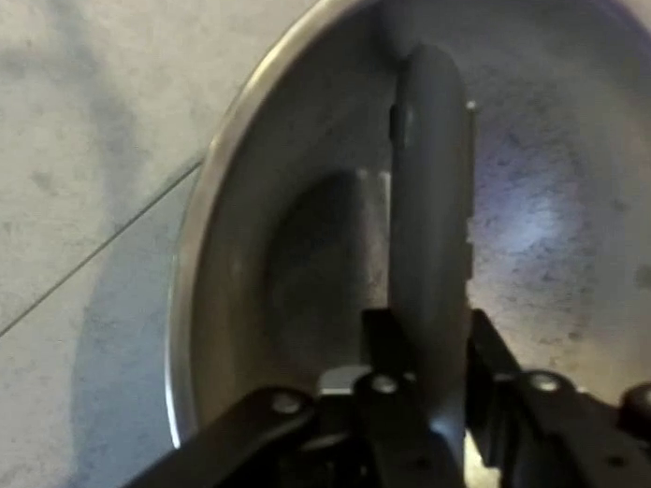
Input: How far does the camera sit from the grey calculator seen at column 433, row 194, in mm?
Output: 152 mm
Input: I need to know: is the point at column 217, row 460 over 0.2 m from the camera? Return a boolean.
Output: false
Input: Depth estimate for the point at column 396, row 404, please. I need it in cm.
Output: 12.0 cm
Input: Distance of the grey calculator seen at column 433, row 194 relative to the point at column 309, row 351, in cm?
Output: 9.8 cm
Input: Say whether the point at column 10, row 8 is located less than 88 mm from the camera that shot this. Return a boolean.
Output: false
